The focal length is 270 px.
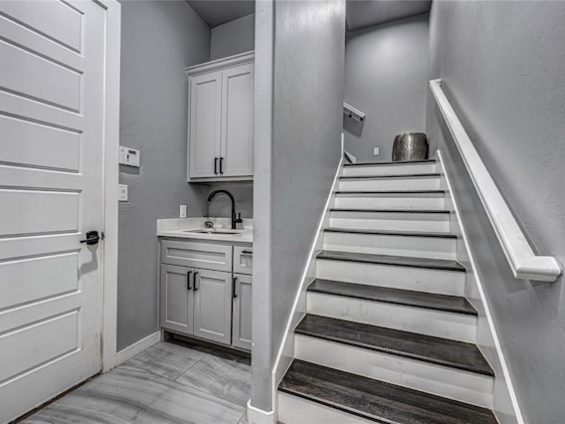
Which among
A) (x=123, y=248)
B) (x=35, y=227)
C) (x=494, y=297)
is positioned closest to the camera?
(x=494, y=297)

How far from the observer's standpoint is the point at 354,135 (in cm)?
446

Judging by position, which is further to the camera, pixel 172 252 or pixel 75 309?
pixel 172 252

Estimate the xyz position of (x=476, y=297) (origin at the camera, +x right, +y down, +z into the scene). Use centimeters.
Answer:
(98, 43, 138)

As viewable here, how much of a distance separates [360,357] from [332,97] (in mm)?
2097

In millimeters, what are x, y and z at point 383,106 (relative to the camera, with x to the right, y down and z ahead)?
(1561, -1630, 4236)

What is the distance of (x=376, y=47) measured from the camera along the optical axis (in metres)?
4.25

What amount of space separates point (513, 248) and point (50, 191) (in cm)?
213

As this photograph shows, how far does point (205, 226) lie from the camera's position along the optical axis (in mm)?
2738

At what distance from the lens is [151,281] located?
7.10 feet

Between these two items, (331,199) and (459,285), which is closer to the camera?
(459,285)

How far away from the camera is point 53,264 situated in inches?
59.6

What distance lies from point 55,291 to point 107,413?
2.38 ft

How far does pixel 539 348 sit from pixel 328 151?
184 centimetres

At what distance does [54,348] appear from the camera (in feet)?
4.99

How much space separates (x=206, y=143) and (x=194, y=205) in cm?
61

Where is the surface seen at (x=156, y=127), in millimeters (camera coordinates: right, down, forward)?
(-1040, -694, 2220)

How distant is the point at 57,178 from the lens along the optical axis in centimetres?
152

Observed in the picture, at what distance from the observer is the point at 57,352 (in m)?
1.54

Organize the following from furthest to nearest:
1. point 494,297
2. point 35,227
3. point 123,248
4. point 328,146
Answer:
point 328,146 > point 123,248 > point 35,227 > point 494,297

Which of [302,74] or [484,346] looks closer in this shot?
[484,346]

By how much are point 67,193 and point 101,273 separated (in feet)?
1.81

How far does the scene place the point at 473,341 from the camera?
53.8 inches
